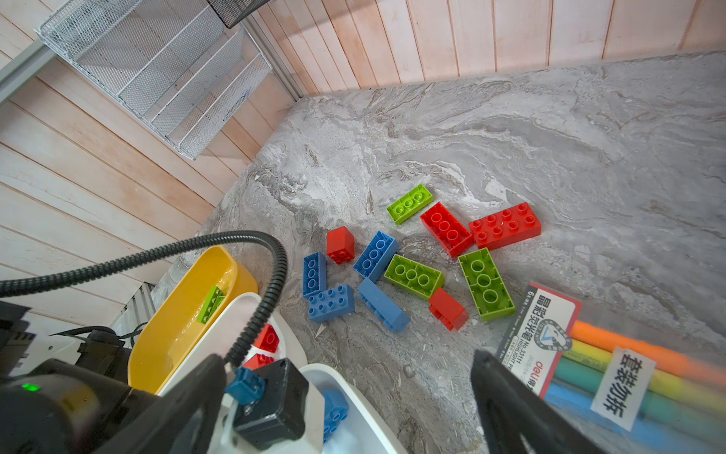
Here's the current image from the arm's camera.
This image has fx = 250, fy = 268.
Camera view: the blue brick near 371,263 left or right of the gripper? right
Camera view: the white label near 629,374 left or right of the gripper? right
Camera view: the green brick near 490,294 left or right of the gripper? right
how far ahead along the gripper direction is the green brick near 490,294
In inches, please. 5.4 inches
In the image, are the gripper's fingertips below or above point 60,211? below
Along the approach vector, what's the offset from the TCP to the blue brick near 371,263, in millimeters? 221 millimeters
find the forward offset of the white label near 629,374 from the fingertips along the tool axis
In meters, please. 0.055 meters
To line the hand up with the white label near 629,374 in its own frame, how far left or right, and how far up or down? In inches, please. right by 8.2 inches / down by 3.5 inches
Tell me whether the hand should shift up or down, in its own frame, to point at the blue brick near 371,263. down
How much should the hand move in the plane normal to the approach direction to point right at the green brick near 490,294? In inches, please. right by 5.9 inches / down by 3.6 inches
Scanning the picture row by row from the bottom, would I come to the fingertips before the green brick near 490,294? yes
